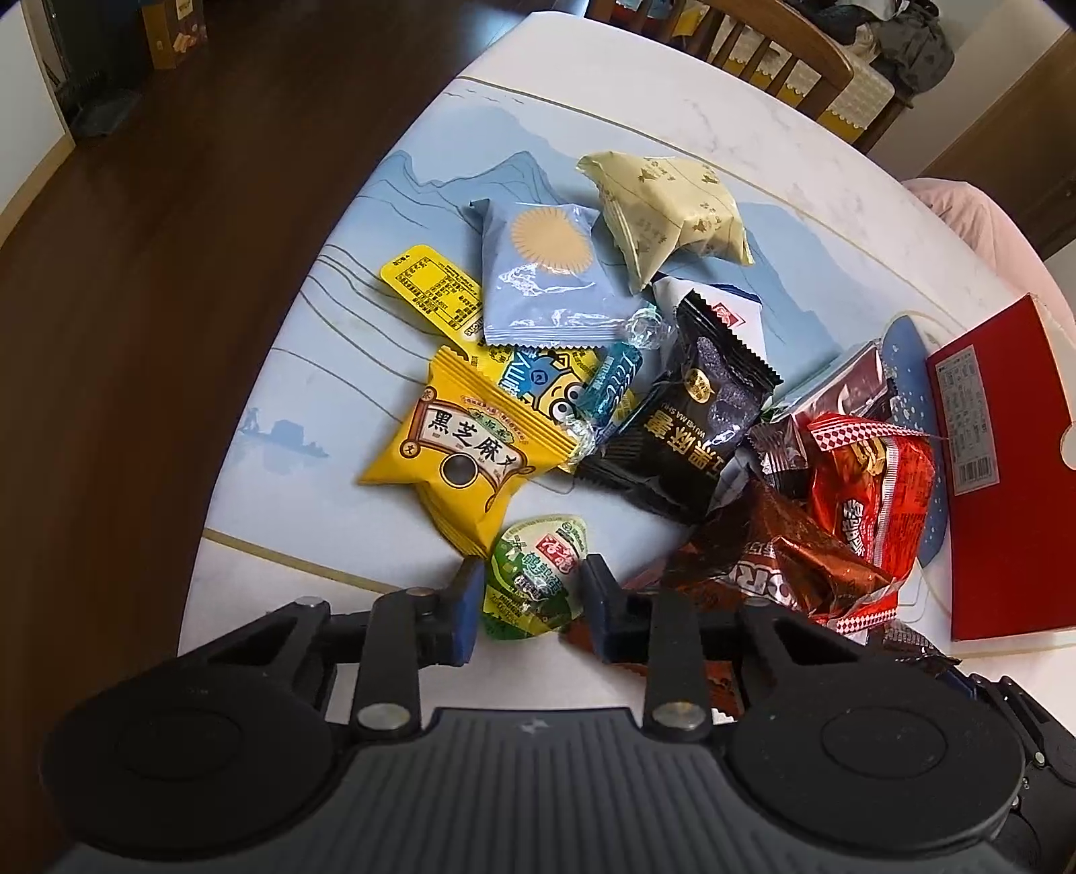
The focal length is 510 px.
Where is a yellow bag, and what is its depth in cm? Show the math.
Position in the image: (469, 444)
Opposite edges: (427, 511), (509, 395)
Apparent span = sqrt((509 - 427)^2 + (511 - 395)^2) = 142 px
Real span: about 4.7 cm
Depth = focal length * real span / apparent span = 510 * 4.7 / 142 = 16.9 cm
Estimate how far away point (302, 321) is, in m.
0.180
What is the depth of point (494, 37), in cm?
147.3
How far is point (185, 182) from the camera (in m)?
0.966
